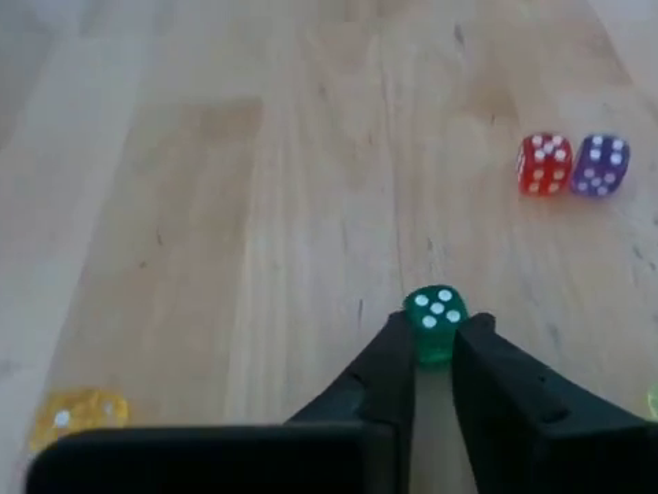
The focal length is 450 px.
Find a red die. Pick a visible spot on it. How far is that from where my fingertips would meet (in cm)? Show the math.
Where the fingertips would meet: at (431, 329), depth: about 11.0 cm
Red die: at (546, 150), depth: about 12.8 cm
Ahead = object depth - fingertip depth = 12.8 - 11.0 = 1.8 cm
Right of the fingertips: about 3.5 cm
Down from the fingertips: about -4.8 cm
Total distance = sqrt(ahead^2 + right^2 + down^2) = sqrt(1.8^2 + 3.5^2 + (-4.8)^2) = 6.2 cm
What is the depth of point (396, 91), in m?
0.16
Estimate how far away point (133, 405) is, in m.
0.11
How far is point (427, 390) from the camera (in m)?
0.11
